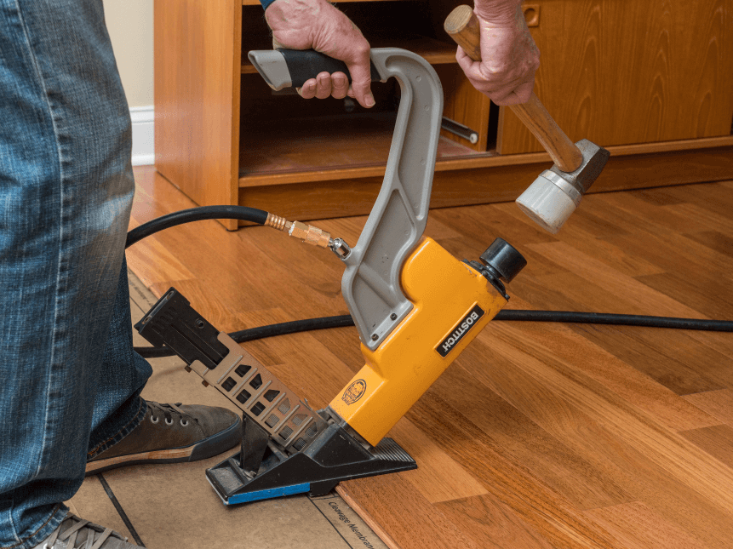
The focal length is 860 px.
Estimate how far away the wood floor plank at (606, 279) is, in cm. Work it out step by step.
Edge pixels: (529, 245), (703, 317)
Real size ≈ 40.2 cm
Size in the image = √((703 - 529)² + (317 - 245)²) = 188 px
Distance from the camera = focal length · real size / size in the image = 860 · 40.2 / 188 = 183.9 cm
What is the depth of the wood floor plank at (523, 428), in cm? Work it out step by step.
Edge pixels: (407, 421), (638, 437)
Real size ≈ 34.2 cm
Size in the image = √((638 - 407)² + (437 - 421)²) = 232 px
Distance from the camera = focal length · real size / size in the image = 860 · 34.2 / 232 = 126.8 cm
